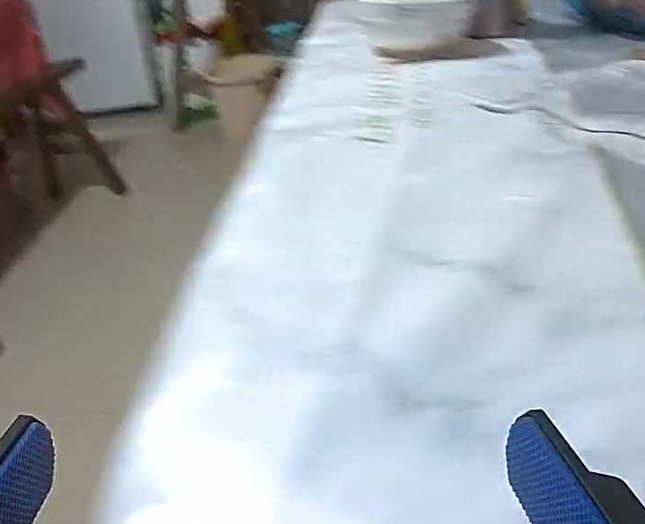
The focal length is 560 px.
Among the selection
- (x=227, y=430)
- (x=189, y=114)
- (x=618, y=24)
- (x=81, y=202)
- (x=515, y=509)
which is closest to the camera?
(x=515, y=509)

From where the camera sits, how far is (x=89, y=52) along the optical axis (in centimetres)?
226.2

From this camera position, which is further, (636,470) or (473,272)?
(473,272)

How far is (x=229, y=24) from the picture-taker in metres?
2.050

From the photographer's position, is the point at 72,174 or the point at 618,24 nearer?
the point at 618,24

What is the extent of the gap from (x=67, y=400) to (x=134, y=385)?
16.0 cm

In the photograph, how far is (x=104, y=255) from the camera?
1.545 meters

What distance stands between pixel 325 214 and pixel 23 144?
201.2 centimetres

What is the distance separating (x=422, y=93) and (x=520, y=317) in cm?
25.4

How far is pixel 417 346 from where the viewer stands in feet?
0.687

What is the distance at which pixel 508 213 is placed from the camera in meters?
0.275

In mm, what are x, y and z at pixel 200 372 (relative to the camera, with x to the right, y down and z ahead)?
(-46, 42, 205)

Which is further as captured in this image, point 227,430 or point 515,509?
point 227,430

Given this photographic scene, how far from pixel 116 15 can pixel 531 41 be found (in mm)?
2129

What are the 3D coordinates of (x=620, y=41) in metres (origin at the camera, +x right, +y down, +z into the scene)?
(0.342, -0.247, 0.533)

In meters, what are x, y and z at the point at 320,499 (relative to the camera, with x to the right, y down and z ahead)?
(0.000, 0.072, 0.159)

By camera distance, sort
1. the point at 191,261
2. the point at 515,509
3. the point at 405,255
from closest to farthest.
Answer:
1. the point at 515,509
2. the point at 405,255
3. the point at 191,261

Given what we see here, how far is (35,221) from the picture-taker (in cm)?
174.0

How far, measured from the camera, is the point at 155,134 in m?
2.203

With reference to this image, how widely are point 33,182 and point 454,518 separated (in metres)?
2.209

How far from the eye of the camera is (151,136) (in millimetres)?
2207

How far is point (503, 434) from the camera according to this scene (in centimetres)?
17.3

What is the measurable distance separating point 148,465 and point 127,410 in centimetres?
100.2
